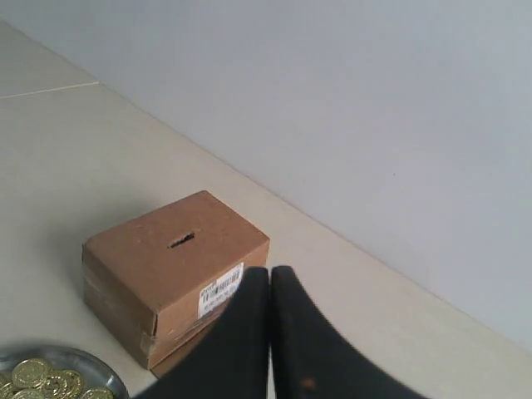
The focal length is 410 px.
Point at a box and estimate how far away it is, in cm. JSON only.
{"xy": [159, 266], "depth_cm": 46.9}
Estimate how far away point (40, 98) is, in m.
0.90
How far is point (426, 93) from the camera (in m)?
0.60
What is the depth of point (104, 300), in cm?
48.2
